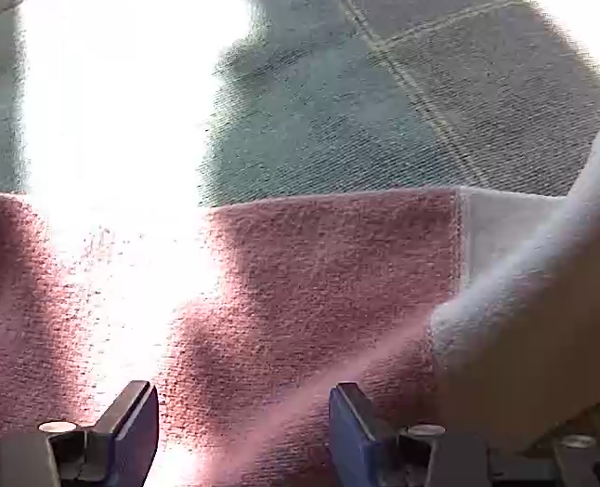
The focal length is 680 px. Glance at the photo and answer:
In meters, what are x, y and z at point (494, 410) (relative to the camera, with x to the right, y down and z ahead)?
(0.053, 0.044, 0.177)

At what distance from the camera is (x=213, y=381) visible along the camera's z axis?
21.2 centimetres

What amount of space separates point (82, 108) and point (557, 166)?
0.218 m

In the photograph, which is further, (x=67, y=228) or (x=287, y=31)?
(x=287, y=31)

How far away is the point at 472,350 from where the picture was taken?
0.572 ft

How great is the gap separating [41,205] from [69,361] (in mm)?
71

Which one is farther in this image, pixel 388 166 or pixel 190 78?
pixel 190 78

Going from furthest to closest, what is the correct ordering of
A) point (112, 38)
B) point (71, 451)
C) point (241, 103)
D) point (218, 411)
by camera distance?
point (112, 38) > point (241, 103) > point (218, 411) > point (71, 451)

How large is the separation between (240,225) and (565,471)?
0.178m

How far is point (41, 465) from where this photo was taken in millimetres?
81

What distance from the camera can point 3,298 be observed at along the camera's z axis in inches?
9.67

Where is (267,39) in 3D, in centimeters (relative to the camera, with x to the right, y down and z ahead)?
(-1.5, -9.5, 31.4)

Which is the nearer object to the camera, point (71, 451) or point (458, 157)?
point (71, 451)

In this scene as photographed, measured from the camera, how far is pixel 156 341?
0.738ft

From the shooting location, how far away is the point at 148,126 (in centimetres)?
29.9

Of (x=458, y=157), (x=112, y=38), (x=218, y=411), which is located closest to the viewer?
(x=218, y=411)

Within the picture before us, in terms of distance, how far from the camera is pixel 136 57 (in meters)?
0.332

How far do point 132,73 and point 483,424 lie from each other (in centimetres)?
23.7

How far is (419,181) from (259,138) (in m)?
0.071

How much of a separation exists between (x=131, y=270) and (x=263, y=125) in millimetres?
84

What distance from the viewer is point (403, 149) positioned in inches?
10.10

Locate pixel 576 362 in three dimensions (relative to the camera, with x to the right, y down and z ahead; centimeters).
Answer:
(7.8, 3.3, 18.2)

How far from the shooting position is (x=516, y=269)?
0.603 feet
